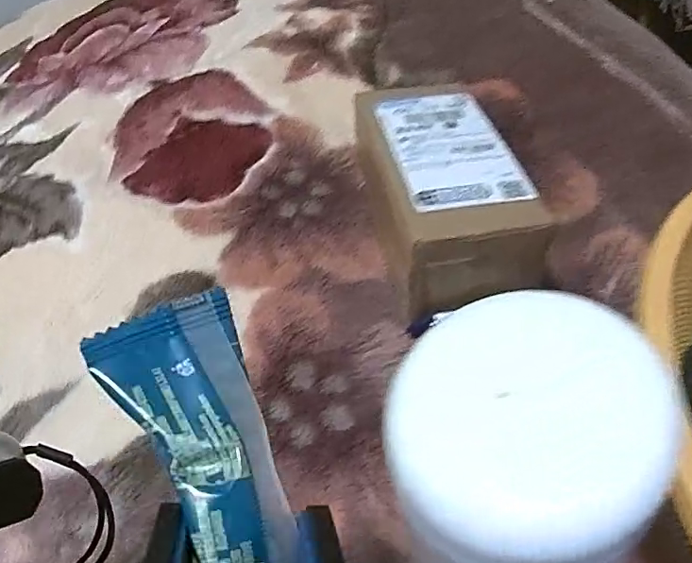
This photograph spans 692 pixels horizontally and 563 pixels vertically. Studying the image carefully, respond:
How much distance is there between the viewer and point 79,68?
74.8 centimetres

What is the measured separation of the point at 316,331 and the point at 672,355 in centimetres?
22.0

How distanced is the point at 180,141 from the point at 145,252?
0.147 meters

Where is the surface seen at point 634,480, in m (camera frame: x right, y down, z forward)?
(0.085, 0.051, 0.144)

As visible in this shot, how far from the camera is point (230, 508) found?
101mm

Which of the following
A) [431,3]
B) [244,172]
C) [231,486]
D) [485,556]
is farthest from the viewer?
[431,3]

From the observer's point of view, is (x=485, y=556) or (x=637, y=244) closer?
(x=485, y=556)

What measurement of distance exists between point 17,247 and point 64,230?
64 millimetres

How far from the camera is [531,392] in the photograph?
16.8 cm

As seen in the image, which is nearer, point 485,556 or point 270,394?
point 485,556

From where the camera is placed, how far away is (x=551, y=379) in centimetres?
17.0

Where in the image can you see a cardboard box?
[454,182]

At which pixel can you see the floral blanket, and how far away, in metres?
(19, 314), 0.429 metres

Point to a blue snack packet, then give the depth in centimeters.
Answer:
[209,428], 10.9 centimeters

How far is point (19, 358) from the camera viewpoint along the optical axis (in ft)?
1.299

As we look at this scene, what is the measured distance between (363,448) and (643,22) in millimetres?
1624

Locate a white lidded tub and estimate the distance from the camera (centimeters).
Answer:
(530, 448), 15.6 centimeters

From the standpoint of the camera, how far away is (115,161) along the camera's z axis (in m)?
0.544

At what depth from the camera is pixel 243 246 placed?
43.2 cm

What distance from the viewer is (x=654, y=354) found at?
0.173 meters

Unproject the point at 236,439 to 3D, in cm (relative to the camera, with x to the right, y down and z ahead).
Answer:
(-2.1, 3.1, 10.9)
